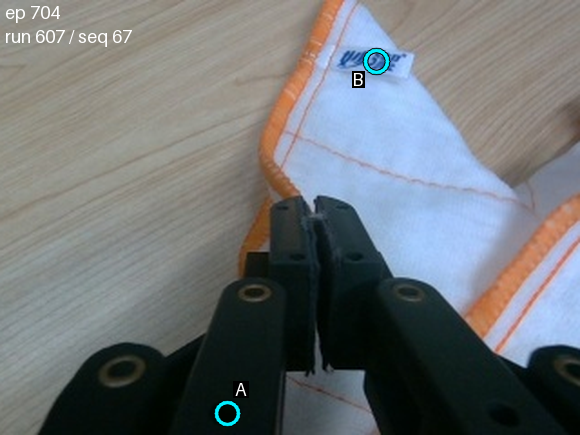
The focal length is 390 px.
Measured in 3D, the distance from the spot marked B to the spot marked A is 13.7 cm.
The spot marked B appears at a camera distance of 15.0 cm.
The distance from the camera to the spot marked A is 5.0 cm.
